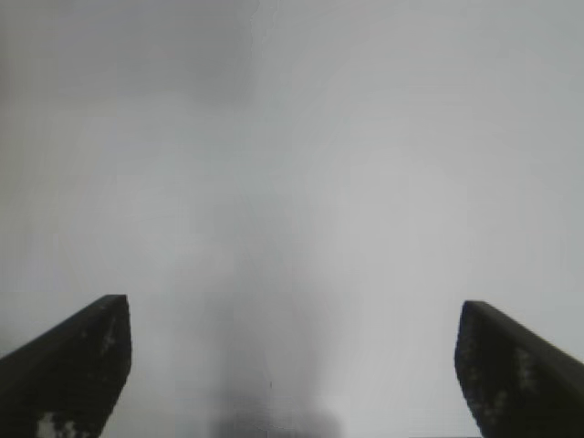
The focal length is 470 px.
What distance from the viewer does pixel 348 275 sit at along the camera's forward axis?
12.09 inches

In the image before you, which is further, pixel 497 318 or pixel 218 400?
pixel 218 400

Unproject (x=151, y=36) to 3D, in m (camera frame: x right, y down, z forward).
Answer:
(-0.081, -0.096, 0.264)

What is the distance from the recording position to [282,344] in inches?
12.56

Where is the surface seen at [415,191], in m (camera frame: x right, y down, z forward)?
(0.076, -0.011, 0.294)

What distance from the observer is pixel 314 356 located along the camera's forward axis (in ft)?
1.057

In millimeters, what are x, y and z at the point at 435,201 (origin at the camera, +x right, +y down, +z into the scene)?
(89, -5, 296)

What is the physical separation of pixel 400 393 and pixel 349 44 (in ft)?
0.780

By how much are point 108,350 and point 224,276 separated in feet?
0.649

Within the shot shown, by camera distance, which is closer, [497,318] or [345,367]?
[497,318]

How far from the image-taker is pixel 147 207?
0.290m

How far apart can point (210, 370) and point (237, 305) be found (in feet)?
0.172

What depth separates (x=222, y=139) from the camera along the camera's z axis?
0.922 feet

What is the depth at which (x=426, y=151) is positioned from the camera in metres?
0.287

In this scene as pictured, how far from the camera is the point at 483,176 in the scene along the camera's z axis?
29.3 cm

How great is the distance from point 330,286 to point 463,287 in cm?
8.8

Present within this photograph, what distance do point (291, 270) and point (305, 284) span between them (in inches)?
0.52

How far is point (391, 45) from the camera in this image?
27.0 centimetres

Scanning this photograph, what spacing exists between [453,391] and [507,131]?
0.600 ft

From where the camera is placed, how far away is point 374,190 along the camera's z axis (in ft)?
0.960
